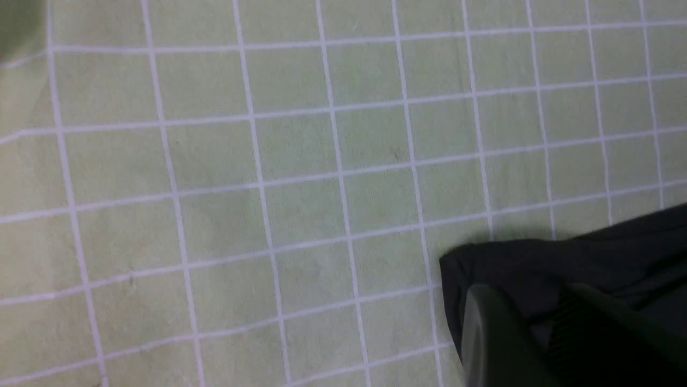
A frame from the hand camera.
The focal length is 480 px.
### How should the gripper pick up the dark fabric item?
Pinch a fold and lift gently

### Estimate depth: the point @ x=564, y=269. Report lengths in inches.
Roughly 12.4 in from the viewpoint.

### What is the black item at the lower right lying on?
A pale surface with grid lines

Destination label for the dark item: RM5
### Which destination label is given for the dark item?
RM5

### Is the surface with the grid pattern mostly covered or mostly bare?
It is mostly bare.

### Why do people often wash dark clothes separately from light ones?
Dye from dark clothes can run and stain the light ones.

